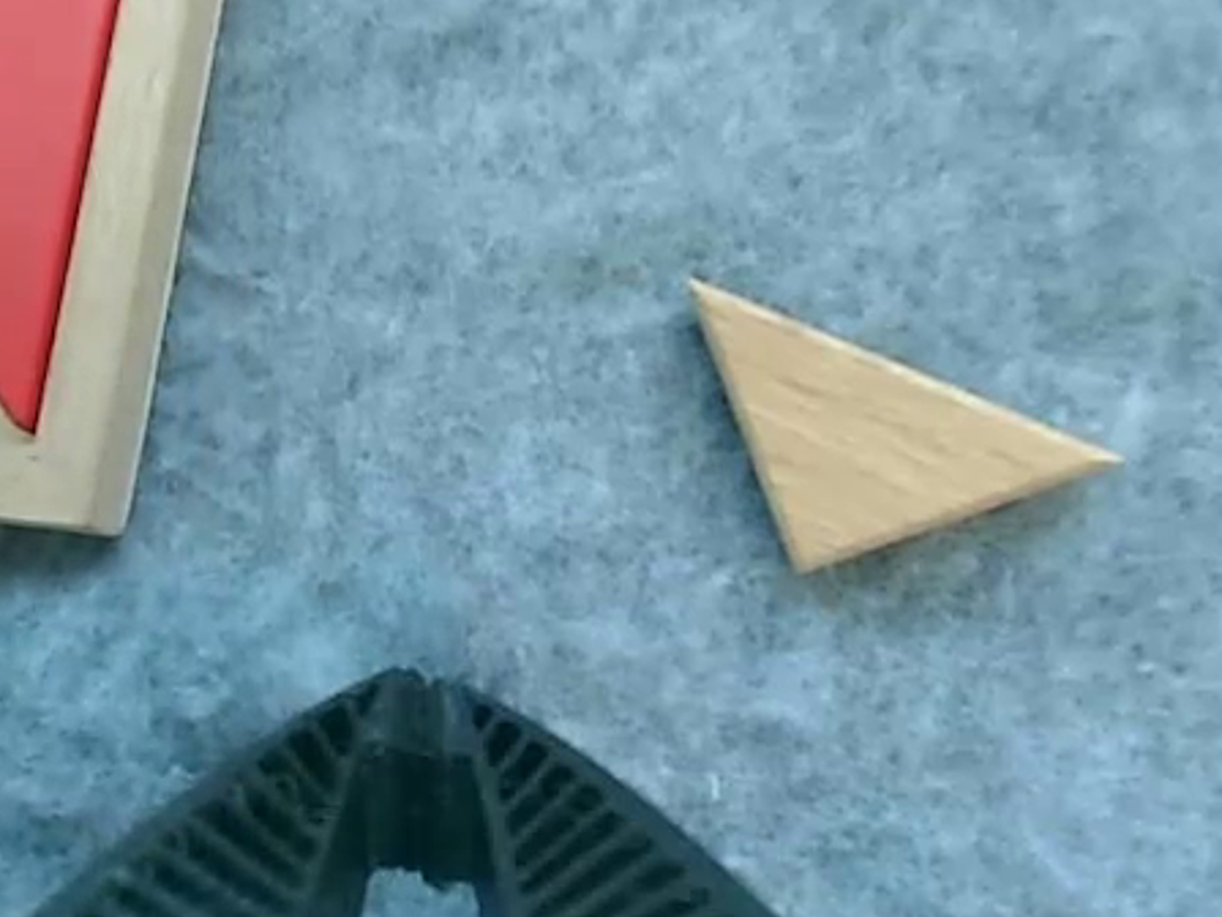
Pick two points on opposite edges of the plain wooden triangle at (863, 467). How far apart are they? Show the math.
True size ≈ 2.3 cm
Edges: (822, 567), (906, 365)
Size in the image = √((906 − 822)² + (567 − 365)²) = 219 px
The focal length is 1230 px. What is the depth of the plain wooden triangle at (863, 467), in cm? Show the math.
Distance = focal length × true size / size in the image = 1230 × 2.3 / 219 = 12.9 cm
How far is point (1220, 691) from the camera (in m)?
0.126
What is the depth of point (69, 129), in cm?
15.3
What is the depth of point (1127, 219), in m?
0.134
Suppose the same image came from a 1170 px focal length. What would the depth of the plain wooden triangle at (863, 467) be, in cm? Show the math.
Distance = focal length × true size / size in the image = 1170 × 2.3 / 219 = 12.3 cm
